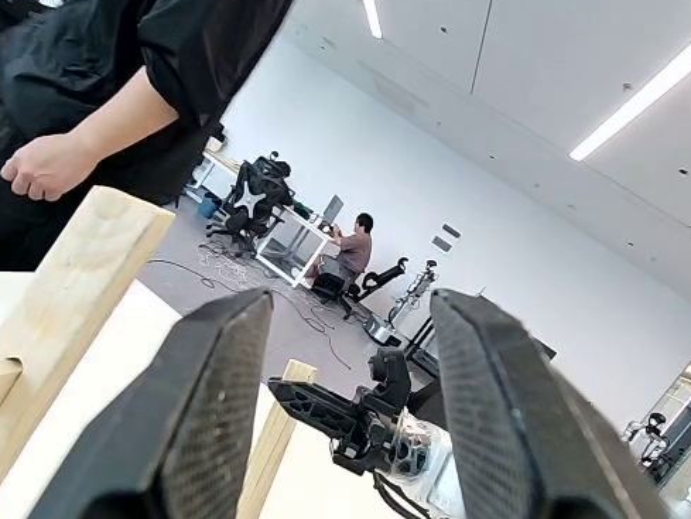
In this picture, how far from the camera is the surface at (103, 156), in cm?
I'd say 72 centimeters.
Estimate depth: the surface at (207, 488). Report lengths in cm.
About 6 centimeters.
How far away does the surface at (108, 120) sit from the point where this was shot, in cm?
About 70 centimeters.
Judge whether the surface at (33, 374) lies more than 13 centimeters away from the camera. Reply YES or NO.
YES
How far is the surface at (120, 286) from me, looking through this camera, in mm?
I'd say 204 millimeters.
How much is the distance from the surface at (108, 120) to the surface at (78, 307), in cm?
It comes to 62 centimeters.
